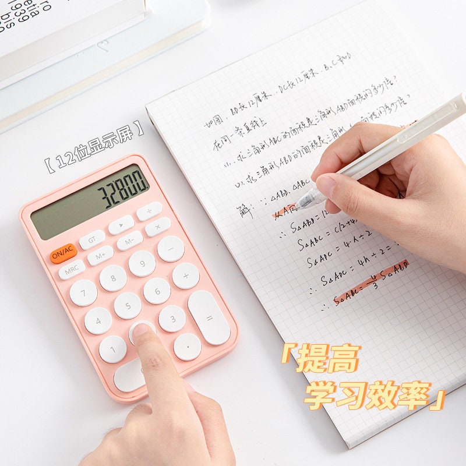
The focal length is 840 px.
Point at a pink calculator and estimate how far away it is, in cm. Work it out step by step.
Position in the image: (128, 274)
Edges: (72, 183), (189, 371)
Size in pixels = sqrt((189 - 72)^2 + (371 - 183)^2) = 221 px
True size ≈ 14.5 cm
Depth = focal length * true size / size in pixels = 840 * 14.5 / 221 = 55.1 cm
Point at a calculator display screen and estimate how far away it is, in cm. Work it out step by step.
Position in the image: (89, 202)
Edges: (35, 228), (144, 176)
Size in pixels = sqrt((144 - 35)^2 + (228 - 176)^2) = 121 px
True size ≈ 8.0 cm
Depth = focal length * true size / size in pixels = 840 * 8.0 / 121 = 55.5 cm
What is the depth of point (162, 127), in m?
0.579
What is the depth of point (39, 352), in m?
0.546
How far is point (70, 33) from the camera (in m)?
0.553
